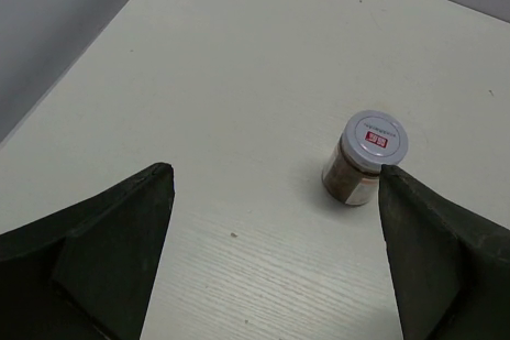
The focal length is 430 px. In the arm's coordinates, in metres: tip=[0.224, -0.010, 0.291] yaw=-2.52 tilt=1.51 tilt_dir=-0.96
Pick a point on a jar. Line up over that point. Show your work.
Jar: at (372, 142)
Where the gripper would land: (213, 329)
Gap right in the picture ≈ 0.122 m
Gap up in the picture ≈ 0.146 m
Picture right, in the arm's axes = (cos(yaw), sin(yaw)) = (cos(-2.52), sin(-2.52)) = (-0.813, -0.582)
Picture up, in the arm's axes = (-sin(yaw), cos(yaw)) = (0.582, -0.813)
Move = gap right × picture right + gap up × picture up = 0.122 × (-0.813, -0.582) + 0.146 × (0.582, -0.813) = (-0.014, -0.190) m
New position = tip + move = (0.224, -0.010) + (-0.014, -0.190) = (0.210, -0.200) m
Length of the move = √((-0.014)² + (-0.190)²) = 0.191 m
Lined up already (within 0.02 m)? 0.191 ≥ 0.02, so no
